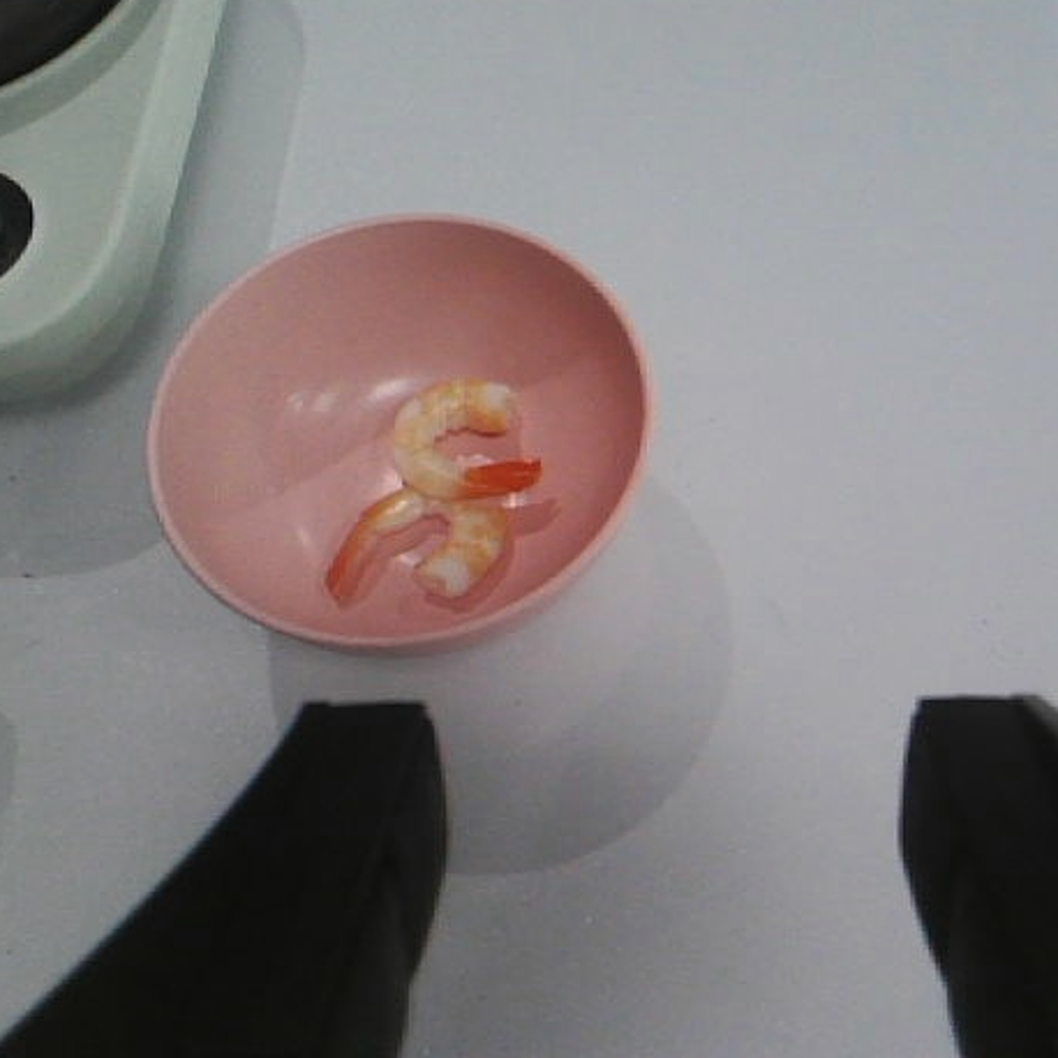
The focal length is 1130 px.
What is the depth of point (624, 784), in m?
0.323
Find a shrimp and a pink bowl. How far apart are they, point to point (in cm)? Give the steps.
Shrimp: pixel (456, 405), depth ≈ 35.7 cm
Pink bowl: pixel (287, 382), depth ≈ 34.3 cm
Offset in the image plane ≈ 4.8 cm
Depth offset = 35.7 - 34.3 = 1.4 cm
Distance = √(offset in the image plane² + depth offset²) = √(4.8² + 1.4²) = 5.0 cm
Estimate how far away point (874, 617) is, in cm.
34.5
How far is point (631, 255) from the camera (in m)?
0.408
